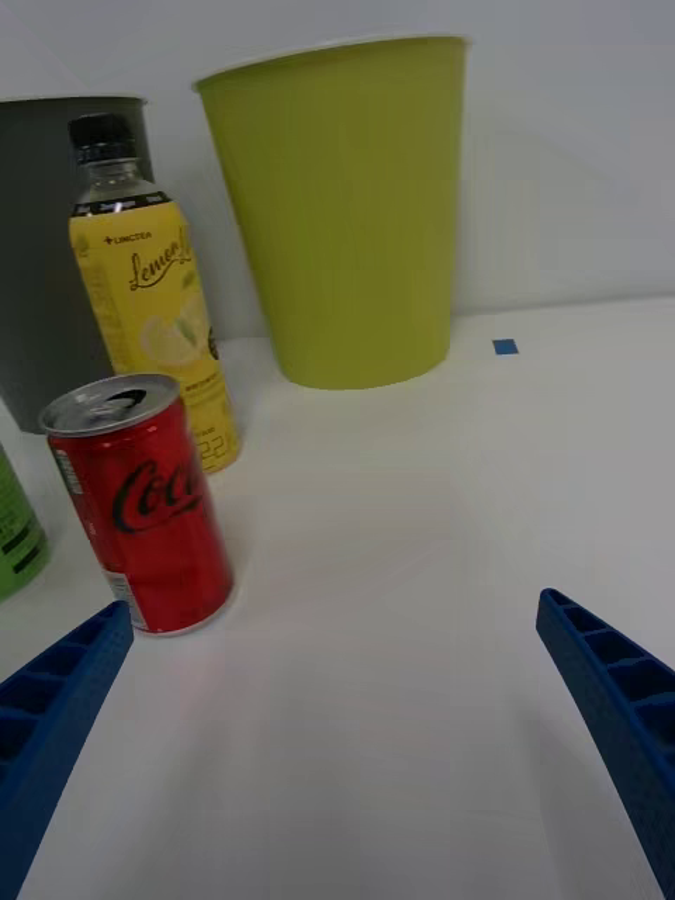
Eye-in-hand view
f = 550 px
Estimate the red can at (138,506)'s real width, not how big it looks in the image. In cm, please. 4.9 centimeters.
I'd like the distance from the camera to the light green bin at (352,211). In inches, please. 15.0 inches.
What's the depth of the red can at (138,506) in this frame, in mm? 205 millimeters.
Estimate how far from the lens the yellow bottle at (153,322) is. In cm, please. 30.6 centimeters.
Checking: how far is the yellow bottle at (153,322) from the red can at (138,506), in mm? 140 millimeters.
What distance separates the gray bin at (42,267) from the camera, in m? 0.382 meters.
